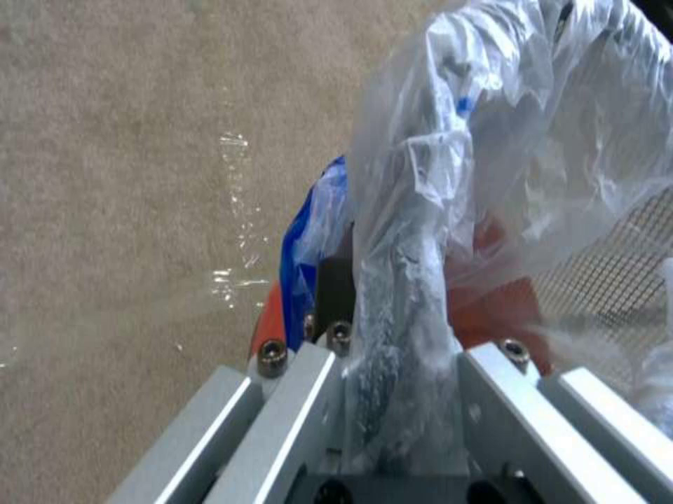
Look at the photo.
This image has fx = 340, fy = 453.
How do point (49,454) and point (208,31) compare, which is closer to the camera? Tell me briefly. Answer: Point (49,454) sits closer.
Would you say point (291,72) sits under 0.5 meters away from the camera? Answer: no
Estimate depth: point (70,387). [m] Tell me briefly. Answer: Roughly 0.356 meters from the viewpoint.
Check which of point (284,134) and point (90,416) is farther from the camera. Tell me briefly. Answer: point (284,134)
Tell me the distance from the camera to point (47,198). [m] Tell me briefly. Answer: I'd say 0.404 meters.
